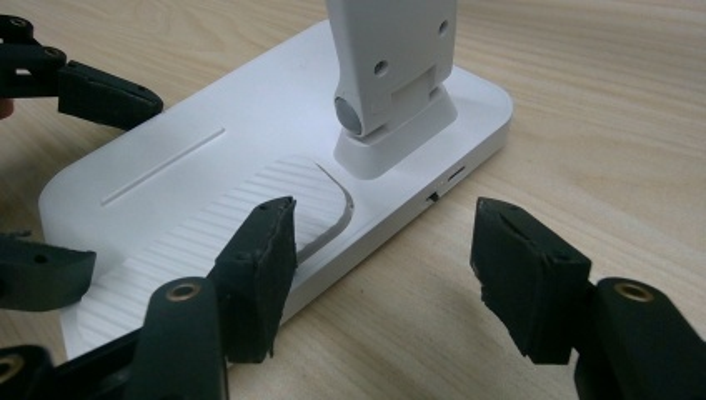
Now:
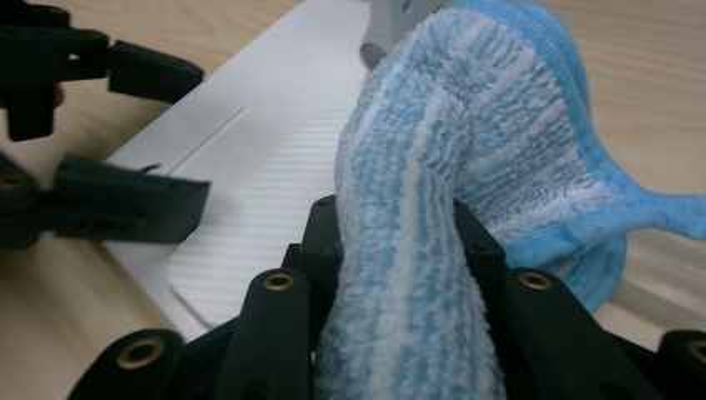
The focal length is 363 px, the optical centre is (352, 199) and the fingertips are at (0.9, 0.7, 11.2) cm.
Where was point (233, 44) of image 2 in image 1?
[239, 61]
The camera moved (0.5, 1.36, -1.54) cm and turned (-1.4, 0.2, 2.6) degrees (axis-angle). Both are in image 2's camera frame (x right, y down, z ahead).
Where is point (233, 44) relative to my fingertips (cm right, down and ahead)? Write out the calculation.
In image 1: (239, 61)
Lens distortion: small
With the camera's turn undone = (239, 61) rotated by (1.4, -0.2, -2.6) degrees = (230, 56)
Disparity in y = 56 - 44 = 12 px
Pixels from centre = 56 - 199 = -143 px
Depth = (focal length * move down - pixels from centre * move ahead) / disparity = (363 * 1.36 - (-143) * (-1.54)) / 12 = (493.68 - 220.22) / 12 = 273.46 / 12 = 22.8 cm
Right of the camera = (x - centre x) * depth / focal length = (233 - 352) * 22.8 / 363 = -7.5 cm
Down from the camera = (y - centre y) * depth / focal length = (44 - 199) * 22.8 / 363 = -9.7 cm
Offset = (right, down, depth) - fingertips = (-7.5, -9.7, 22.8) - (0.9, 0.7, 11.2) = (-8.4, -10.4, 11.6) cm
Would closing now pinch that exact spot? no
